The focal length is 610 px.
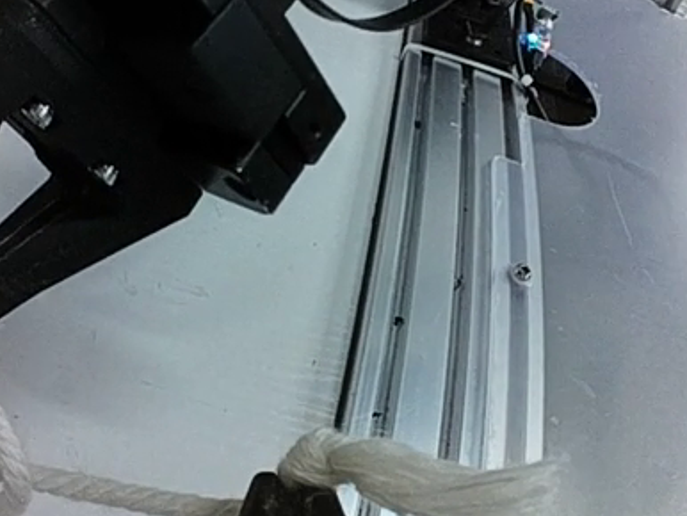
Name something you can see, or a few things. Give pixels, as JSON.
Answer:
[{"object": "tie string", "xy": [100, 490]}]

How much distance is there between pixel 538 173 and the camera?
0.36 m

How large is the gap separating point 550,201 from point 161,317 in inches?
8.92

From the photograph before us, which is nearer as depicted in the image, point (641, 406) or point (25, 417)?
point (25, 417)

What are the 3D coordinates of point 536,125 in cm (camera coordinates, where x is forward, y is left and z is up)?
(38.4, -12.9, 8.5)

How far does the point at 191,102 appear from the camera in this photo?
11.4 centimetres

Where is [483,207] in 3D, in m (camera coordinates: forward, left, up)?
(0.328, -0.077, 0.027)

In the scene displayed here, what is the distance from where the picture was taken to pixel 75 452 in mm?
214

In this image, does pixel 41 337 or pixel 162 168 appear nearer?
pixel 162 168

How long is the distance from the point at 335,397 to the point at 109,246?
14.8cm

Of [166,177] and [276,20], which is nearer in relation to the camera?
[276,20]

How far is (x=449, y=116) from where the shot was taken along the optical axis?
37.0cm

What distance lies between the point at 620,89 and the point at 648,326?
224 millimetres

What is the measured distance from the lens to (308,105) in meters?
0.12

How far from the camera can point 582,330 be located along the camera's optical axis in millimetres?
295

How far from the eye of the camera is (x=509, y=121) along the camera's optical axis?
384 millimetres

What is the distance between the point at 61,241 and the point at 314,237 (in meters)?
0.18

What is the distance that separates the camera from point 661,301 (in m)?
0.32
